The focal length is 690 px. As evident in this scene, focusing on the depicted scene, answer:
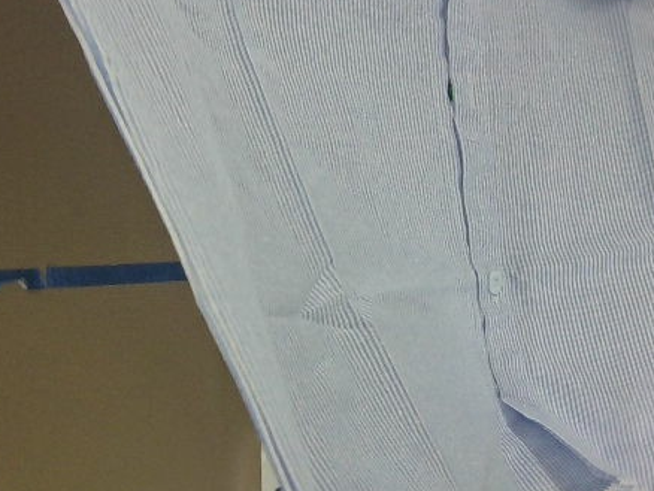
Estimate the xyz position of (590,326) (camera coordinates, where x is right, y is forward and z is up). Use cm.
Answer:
(13.3, 36.2, -4.1)

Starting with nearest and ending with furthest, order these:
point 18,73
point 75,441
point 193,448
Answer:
point 18,73, point 75,441, point 193,448

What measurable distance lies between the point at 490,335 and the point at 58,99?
0.23 metres

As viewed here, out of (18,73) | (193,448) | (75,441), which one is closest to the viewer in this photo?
(18,73)

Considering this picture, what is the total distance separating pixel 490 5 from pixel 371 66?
0.08 meters

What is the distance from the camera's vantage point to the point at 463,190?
34.9 centimetres

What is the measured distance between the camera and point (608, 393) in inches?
14.16

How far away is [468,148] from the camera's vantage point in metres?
0.35

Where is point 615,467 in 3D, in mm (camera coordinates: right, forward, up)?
(140, 350, -108)

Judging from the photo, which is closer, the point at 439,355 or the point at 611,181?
the point at 439,355

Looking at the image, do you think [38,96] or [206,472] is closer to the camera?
[38,96]

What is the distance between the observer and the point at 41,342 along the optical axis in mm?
316

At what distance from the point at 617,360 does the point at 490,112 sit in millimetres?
142

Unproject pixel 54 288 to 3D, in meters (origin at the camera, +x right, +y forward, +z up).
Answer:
(-0.126, 0.315, -0.020)

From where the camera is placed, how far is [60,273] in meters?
0.32

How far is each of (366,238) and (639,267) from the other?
6.10 inches

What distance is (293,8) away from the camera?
30.7 cm

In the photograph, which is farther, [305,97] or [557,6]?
[557,6]

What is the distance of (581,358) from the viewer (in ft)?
1.18

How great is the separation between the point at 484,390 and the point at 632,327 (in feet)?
0.30

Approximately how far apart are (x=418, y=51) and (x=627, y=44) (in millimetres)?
135

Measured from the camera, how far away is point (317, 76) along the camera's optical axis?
313 millimetres

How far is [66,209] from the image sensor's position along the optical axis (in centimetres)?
31.3
